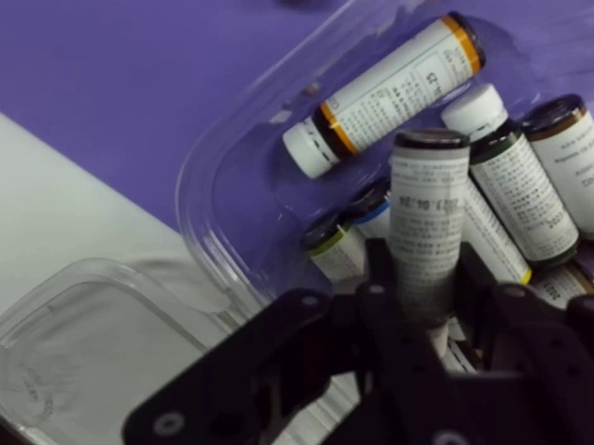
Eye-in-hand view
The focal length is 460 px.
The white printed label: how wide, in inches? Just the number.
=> 0.9
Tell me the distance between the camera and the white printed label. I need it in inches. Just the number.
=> 5.6
